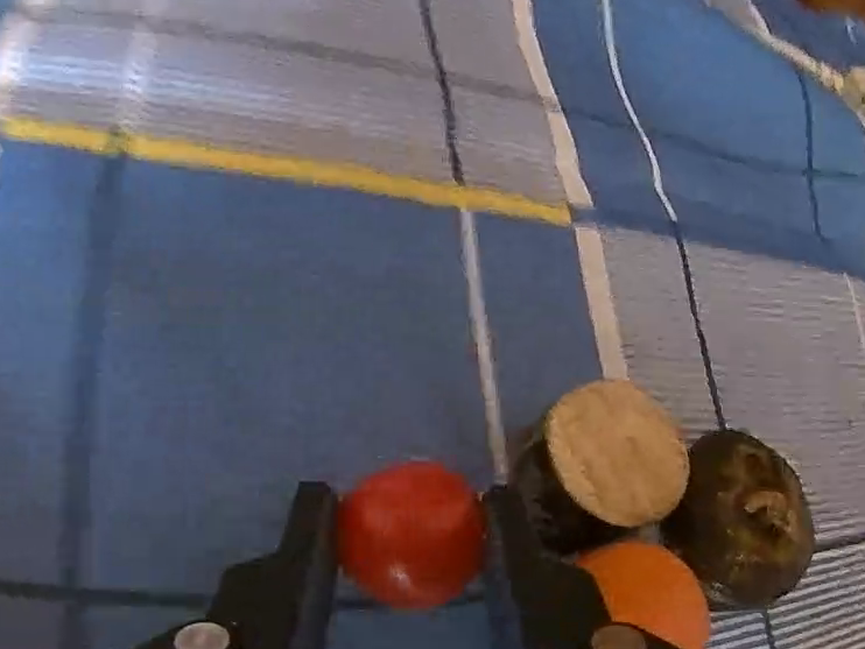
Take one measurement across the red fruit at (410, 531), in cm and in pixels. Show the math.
Actual span ≈ 2.6 cm
Edge pixels: (410, 461), (410, 608)
Apparent span = 608 - 461 = 147 px
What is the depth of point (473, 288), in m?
0.191
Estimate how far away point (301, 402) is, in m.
0.158
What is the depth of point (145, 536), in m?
0.132
